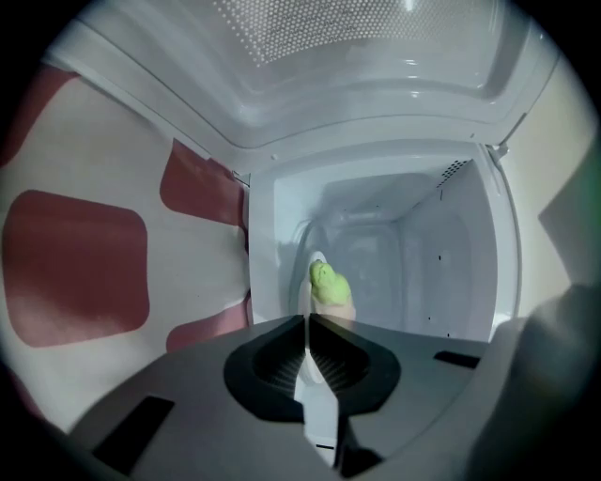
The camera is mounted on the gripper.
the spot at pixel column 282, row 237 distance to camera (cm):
12.2
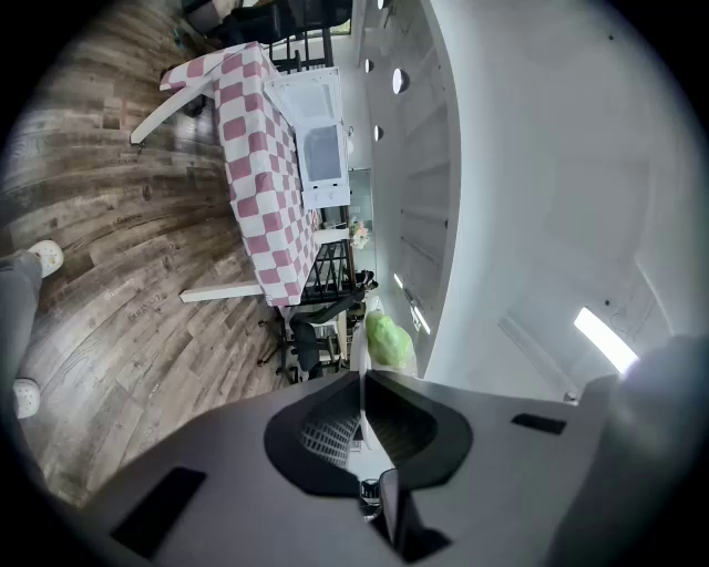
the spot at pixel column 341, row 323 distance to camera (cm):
228.3
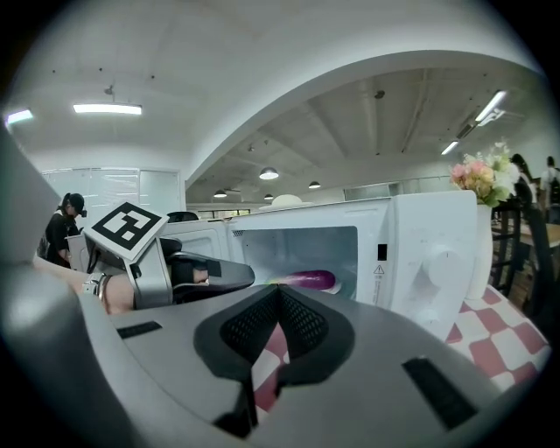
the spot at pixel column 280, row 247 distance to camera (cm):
52.2
